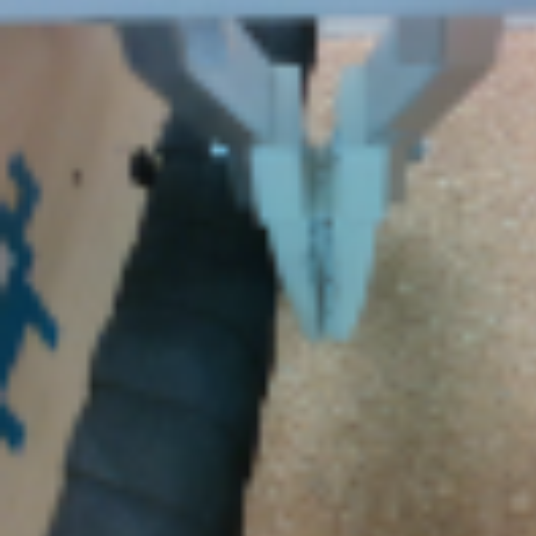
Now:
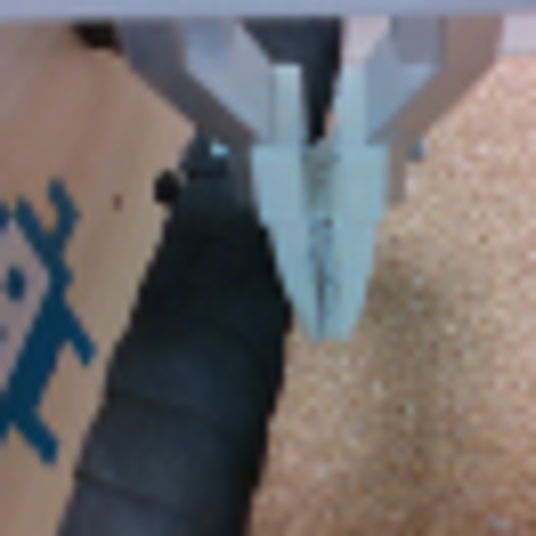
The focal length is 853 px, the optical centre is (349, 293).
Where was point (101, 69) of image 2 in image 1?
out of view
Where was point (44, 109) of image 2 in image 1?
out of view
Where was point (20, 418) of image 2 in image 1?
out of view
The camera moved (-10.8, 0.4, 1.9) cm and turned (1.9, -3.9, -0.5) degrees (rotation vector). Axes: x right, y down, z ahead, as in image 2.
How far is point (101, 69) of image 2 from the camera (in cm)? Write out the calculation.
Match in image 1: out of view, so can't triangulate
Estimated depth ≈ 31.2 cm
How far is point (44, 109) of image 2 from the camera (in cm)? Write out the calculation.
Match in image 1: out of view, so can't triangulate
Estimated depth ≈ 28.2 cm
